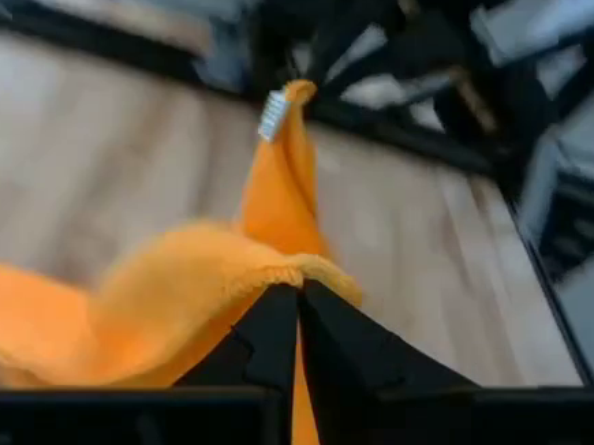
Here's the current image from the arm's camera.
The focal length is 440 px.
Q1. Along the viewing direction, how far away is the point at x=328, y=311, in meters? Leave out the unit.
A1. 0.085

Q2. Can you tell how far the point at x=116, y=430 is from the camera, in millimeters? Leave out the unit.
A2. 34

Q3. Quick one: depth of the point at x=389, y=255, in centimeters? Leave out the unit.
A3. 46.8

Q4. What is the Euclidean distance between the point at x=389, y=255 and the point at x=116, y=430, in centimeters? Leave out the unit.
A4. 44.7

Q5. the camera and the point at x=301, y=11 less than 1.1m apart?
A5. yes

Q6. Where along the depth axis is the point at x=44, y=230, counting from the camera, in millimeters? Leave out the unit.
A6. 348

